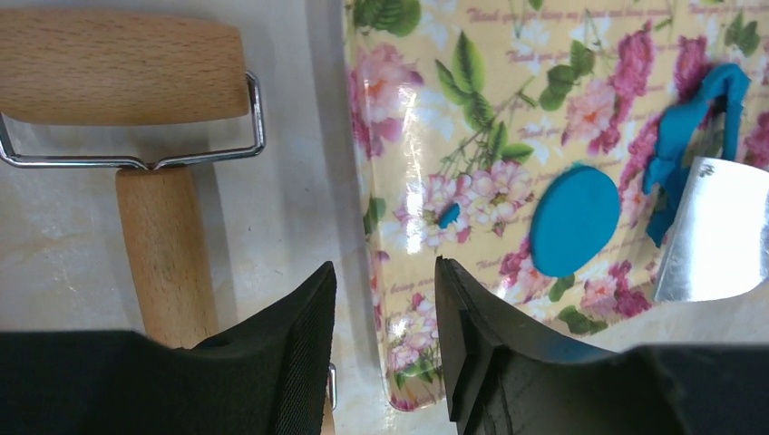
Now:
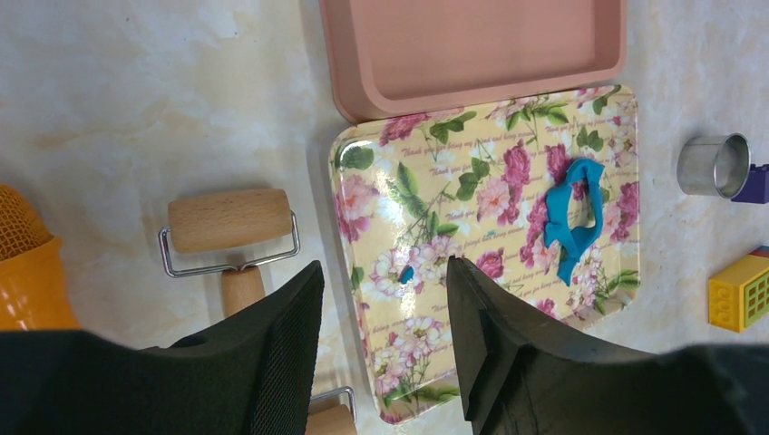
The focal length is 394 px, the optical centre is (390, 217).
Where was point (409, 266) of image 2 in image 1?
[454, 203]
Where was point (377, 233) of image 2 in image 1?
[412, 147]
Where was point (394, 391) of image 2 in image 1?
[412, 366]
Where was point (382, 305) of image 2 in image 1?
[407, 256]
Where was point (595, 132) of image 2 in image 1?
[753, 25]
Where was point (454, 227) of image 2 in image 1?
[527, 151]
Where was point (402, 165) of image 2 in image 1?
[464, 37]
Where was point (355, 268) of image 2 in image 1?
[373, 199]
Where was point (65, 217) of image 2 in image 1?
out of view
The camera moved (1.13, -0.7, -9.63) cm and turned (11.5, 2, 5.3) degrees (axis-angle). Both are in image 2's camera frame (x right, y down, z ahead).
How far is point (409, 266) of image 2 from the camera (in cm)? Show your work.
Same point in image 1: (454, 203)
Lens distortion: small
With the camera's turn undone = (454, 203) rotated by (-11.5, -2, -5.3) degrees = (443, 277)
Shift in x = 443 − 409 = 34 px
Pixels from centre = 443 − 390 = 53 px
Depth = (focal length × move right − pixels from centre × move ahead) / shift = (394 × 1.13 − 53 × (-9.63)) / 34 = (445.22 − (-510.39)) / 34 = 955.61 / 34 = 28.1 cm
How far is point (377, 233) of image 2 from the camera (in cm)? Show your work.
Same point in image 1: (412, 147)
Lens distortion: small
With the camera's turn undone = (412, 147) rotated by (-11.5, -2, -5.3) degrees = (395, 226)
Shift in x = 395 − 377 = 18 px
Pixels from centre = 395 − 390 = 5 px
Depth = (focal length × move right − pixels from centre × move ahead) / shift = (394 × 1.13 − 5 × (-9.63)) / 18 = (445.22 − (-48.15)) / 18 = 493.37 / 18 = 27.4 cm
